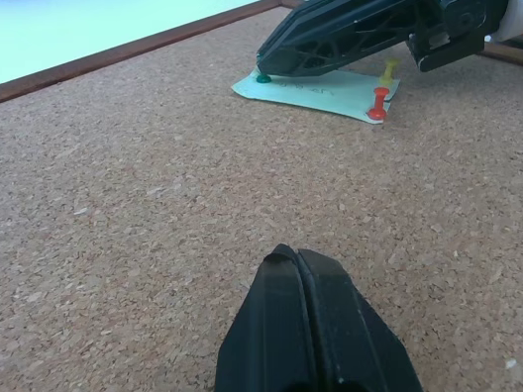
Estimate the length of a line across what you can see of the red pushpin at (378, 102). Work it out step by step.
Physical span ≈ 1.4 cm
Edge pixels: (376, 120), (380, 88)
Apparent span = √((380 − 376)² + (120 − 88)²) = 32 px
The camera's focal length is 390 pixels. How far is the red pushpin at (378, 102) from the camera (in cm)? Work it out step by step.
Depth = focal length × physical span ÷ apparent span = 390 × 1.4 ÷ 32 = 17.1 cm
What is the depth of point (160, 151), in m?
0.160
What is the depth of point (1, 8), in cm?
35.3
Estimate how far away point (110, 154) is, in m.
0.160
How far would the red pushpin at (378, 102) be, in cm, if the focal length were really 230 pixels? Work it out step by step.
Depth = focal length × physical span ÷ apparent span = 230 × 1.4 ÷ 32 = 10.1 cm
